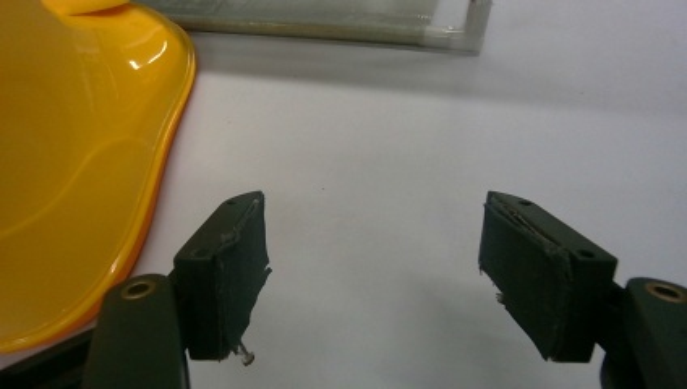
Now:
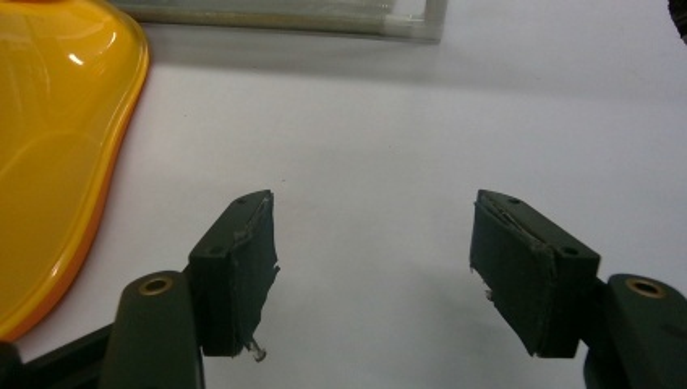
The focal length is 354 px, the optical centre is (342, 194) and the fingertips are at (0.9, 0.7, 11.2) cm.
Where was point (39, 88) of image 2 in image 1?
[107, 95]
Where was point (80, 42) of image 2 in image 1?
[137, 51]
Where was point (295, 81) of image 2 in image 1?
[334, 91]
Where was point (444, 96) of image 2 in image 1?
[482, 108]
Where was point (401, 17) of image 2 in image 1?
[440, 28]
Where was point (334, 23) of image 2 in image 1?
[374, 34]
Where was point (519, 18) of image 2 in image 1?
[562, 30]
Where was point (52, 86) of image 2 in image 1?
[116, 93]
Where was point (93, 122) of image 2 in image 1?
[146, 128]
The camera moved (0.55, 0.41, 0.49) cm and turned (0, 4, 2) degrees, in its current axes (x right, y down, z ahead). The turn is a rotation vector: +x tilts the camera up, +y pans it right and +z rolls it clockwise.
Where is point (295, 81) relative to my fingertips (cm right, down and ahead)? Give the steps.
Match in image 1: (334, 91)
Lens distortion: small
Corrected for the turn = (334, 91) rotated by (0, -4, -2) degrees = (306, 91)
Shift in x = 306 - 295 = 11 px
Pixels from centre = 306 - 342 = -36 px
Depth = (focal length * move right - pixels from centre * move ahead) / shift = (354 * 0.55 - (-36) * 0.49) / 11 = (194.7 - (-17.64)) / 11 = 212.34 / 11 = 19.3 cm
Right of the camera = (x - centre x) * depth / focal length = (295 - 342) * 19.3 / 354 = -2.6 cm
Down from the camera = (y - centre y) * depth / focal length = (81 - 194) * 19.3 / 354 = -6.2 cm
Offset = (right, down, depth) - fingertips = (-2.6, -6.2, 19.3) - (0.9, 0.7, 11.2) = (-3.5, -6.9, 8.1) cm
Between the fingers? no
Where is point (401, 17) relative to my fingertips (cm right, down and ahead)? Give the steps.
Match in image 1: (440, 28)
Lens distortion: small
Corrected for the turn = (440, 28) rotated by (0, -4, -2) degrees = (408, 28)
Shift in y = 28 - 17 = 11 px
Pixels from centre = 28 - 194 = -166 px
Depth = (focal length * move down - pixels from centre * move ahead) / shift = (354 * 0.41 - (-166) * 0.49) / 11 = (145.14 - (-81.34)) / 11 = 226.48 / 11 = 20.6 cm
Right of the camera ~ 3.4 cm
Down from the camera ~ -10.5 cm
Offset = (right, down, depth) - fingertips = (3.4, -10.5, 20.6) - (0.9, 0.7, 11.2) = (2.5, -11.2, 9.4) cm
Between the fingers? no
